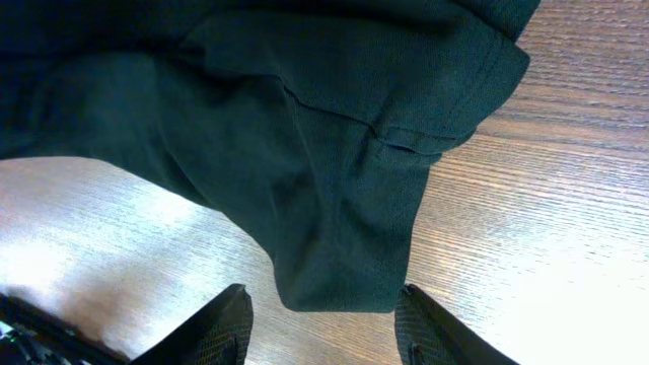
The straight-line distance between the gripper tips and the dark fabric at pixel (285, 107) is 135 millimetres.
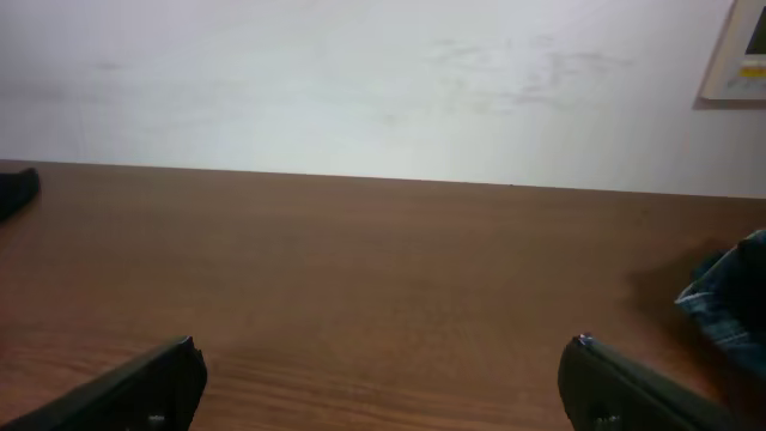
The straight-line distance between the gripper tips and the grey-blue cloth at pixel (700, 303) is 332 millimetres.
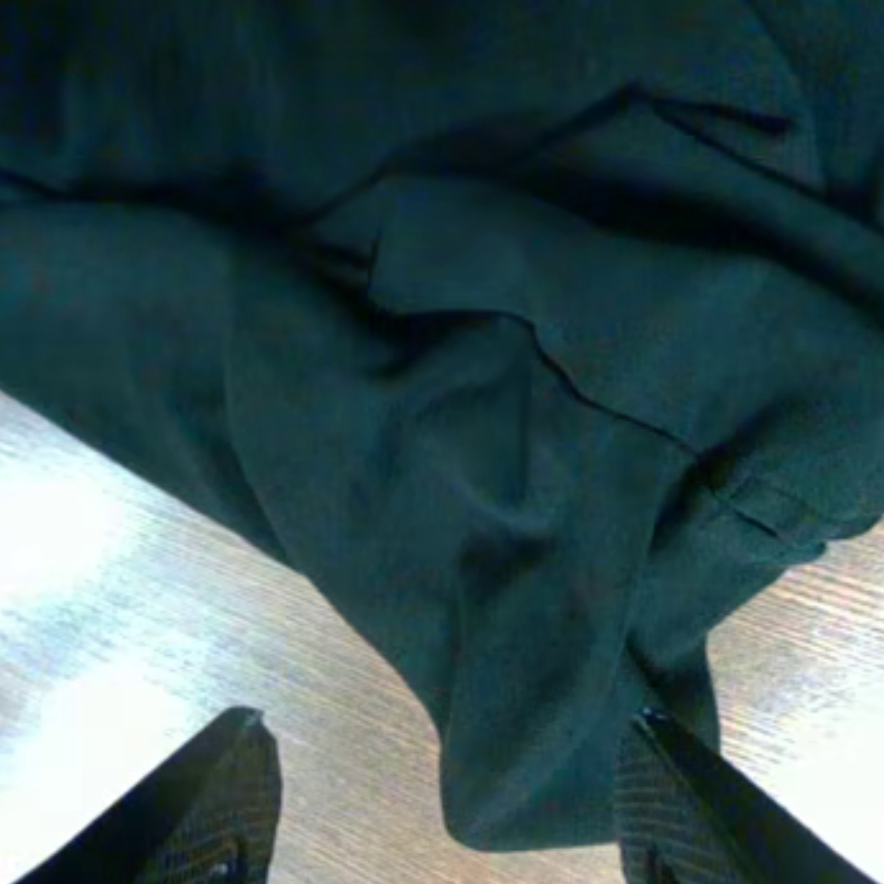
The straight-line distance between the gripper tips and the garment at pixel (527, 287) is 141 millimetres.
